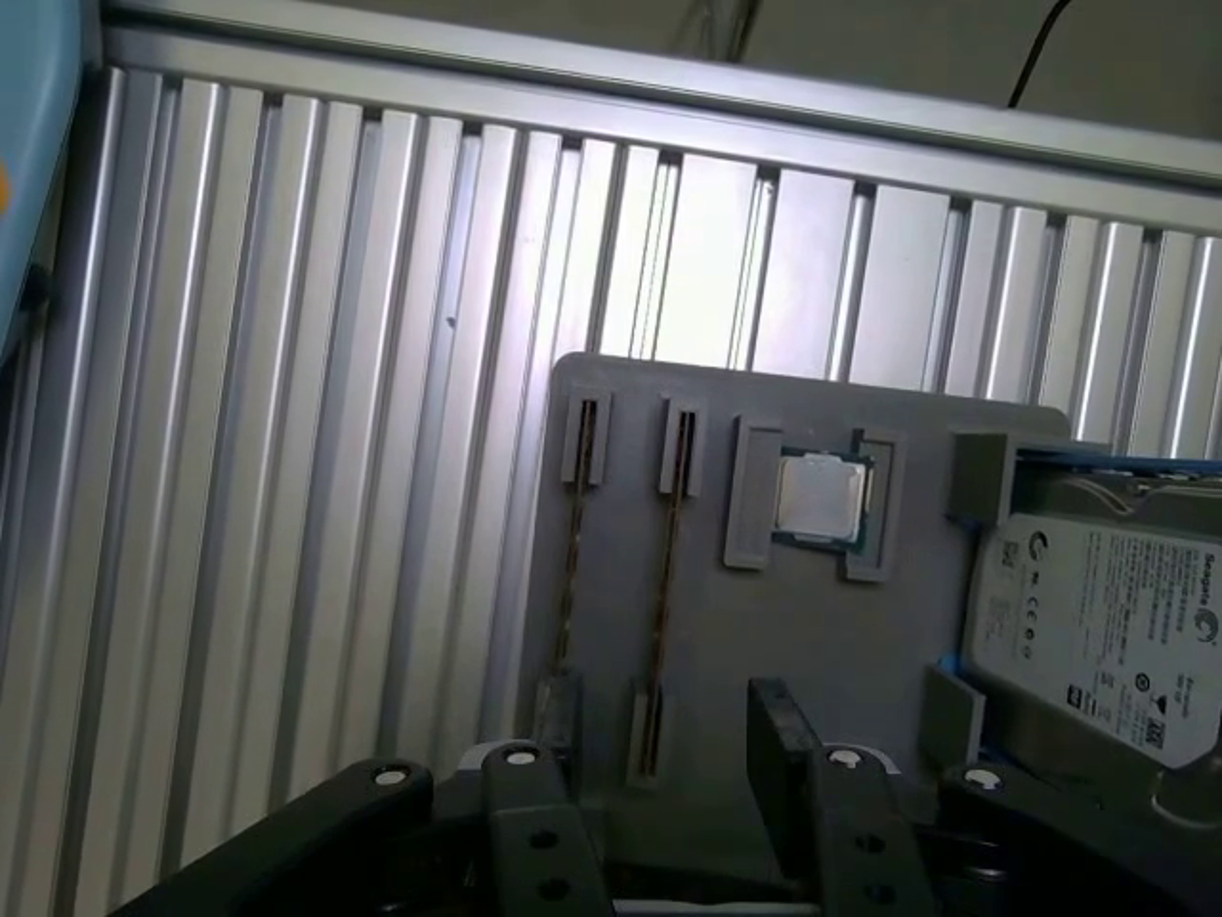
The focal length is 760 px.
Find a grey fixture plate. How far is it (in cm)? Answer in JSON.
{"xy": [841, 631], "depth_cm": 29.7}
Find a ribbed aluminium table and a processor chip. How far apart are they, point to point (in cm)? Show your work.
Ribbed aluminium table: at (287, 478), depth ≈ 29.9 cm
Processor chip: at (818, 501), depth ≈ 28.7 cm
Offset in the image plane ≈ 20.7 cm
Depth offset = 29.9 - 28.7 = 1.2 cm
Total distance = √(offset in the image plane² + depth offset²) = √(20.7² + 1.2²) = 20.7 cm
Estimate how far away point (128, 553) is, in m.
0.299
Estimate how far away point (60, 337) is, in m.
0.296
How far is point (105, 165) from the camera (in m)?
0.295
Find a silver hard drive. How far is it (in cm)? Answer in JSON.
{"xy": [1108, 631], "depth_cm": 21.7}
